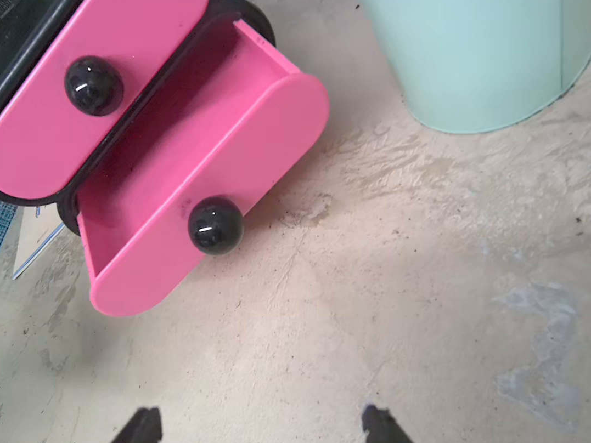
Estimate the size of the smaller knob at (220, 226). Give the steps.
Real size ≈ 2.9 cm
Edges: (188, 226), (243, 226)
Size in the image = 243 - 188 = 55 px
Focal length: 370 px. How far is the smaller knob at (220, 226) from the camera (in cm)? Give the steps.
Depth = focal length × real size / size in the image = 370 × 2.9 / 55 = 19.5 cm
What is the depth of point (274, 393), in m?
0.24
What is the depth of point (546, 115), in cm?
20.7
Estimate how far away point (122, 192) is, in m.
0.30
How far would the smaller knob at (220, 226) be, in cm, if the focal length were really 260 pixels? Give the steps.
Depth = focal length × real size / size in the image = 260 × 2.9 / 55 = 13.7 cm
